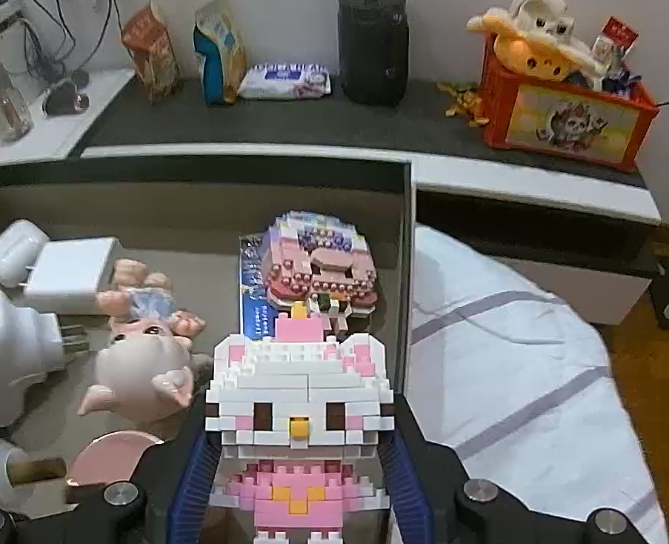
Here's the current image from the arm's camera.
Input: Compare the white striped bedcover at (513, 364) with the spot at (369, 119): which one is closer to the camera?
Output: the white striped bedcover at (513, 364)
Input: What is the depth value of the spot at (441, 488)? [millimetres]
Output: about 78 millimetres
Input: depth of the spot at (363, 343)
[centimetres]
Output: about 10.8 centimetres
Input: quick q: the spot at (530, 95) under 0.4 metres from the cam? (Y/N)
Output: N
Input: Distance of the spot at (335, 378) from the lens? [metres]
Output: about 0.097 metres
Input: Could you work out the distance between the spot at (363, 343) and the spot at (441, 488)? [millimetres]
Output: about 41 millimetres
